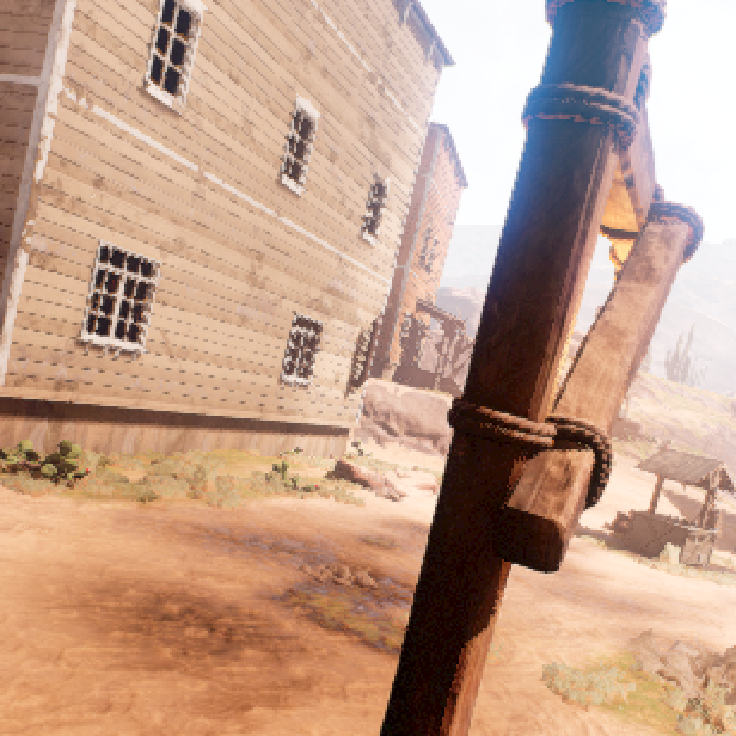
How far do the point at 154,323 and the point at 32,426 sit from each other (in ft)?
9.01

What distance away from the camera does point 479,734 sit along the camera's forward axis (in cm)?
518

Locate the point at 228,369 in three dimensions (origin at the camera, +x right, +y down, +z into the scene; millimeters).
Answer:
(-2738, 128, 15459)

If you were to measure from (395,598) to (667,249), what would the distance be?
6.77m

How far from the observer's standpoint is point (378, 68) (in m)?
18.6

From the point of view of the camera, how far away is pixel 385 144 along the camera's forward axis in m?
19.7

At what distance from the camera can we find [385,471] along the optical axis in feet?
63.4

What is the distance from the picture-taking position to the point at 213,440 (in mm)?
15655

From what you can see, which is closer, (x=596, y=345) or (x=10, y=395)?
(x=596, y=345)

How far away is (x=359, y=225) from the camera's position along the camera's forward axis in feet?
63.3

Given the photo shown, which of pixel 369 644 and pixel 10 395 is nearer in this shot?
pixel 369 644

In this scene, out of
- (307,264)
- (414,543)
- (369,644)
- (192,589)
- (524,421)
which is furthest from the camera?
(307,264)

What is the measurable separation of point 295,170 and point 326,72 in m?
2.51

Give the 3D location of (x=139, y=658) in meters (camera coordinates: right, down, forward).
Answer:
(-1.61, 2.08, 5.29)

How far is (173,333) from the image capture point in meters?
13.8

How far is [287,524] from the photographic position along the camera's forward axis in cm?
1086

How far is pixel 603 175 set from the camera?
1520 mm

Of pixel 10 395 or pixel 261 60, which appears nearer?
pixel 10 395

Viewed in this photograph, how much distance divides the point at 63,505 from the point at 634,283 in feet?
27.6

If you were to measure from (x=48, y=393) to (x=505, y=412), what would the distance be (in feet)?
36.0

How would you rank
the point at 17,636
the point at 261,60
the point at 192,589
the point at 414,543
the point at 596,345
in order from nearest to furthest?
the point at 596,345 → the point at 17,636 → the point at 192,589 → the point at 414,543 → the point at 261,60

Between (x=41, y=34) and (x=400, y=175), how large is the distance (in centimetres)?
1124

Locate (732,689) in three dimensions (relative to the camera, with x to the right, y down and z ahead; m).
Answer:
(3.28, 2.90, 6.39)
